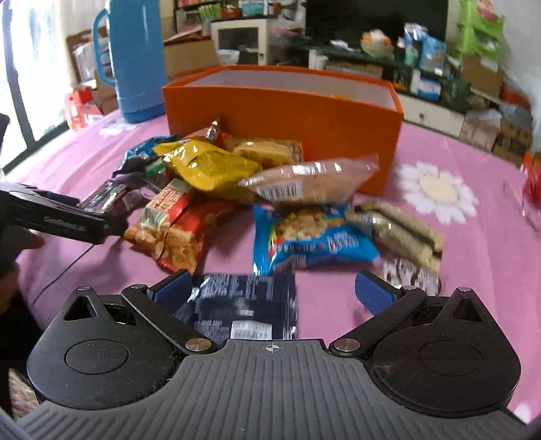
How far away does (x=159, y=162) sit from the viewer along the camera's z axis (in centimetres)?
28.9

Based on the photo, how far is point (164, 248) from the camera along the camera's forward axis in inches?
7.56

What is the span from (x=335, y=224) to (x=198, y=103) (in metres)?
0.213

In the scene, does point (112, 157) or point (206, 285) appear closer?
point (206, 285)

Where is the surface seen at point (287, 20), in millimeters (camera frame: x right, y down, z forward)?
(81, -1450, 1481)

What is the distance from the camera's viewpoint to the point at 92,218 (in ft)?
0.527

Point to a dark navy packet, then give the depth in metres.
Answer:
(240,308), 0.158 metres

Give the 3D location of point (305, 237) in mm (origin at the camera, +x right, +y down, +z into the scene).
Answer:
(22, 18, 196)

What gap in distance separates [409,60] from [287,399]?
1.732 meters

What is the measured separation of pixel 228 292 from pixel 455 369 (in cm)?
15.1

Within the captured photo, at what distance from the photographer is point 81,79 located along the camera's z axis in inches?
55.00

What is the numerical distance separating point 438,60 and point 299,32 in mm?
996

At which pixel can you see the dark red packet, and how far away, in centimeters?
(108,198), 23.0 centimeters

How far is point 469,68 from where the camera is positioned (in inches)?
40.73

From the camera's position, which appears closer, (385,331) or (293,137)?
(385,331)

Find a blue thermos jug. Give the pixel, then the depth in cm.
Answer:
(135,61), 39.7 cm

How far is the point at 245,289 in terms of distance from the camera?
17.1 cm

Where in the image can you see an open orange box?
(280, 112)

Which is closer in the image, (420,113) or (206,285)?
(206,285)

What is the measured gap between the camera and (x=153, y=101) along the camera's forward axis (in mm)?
466

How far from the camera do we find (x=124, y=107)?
458mm
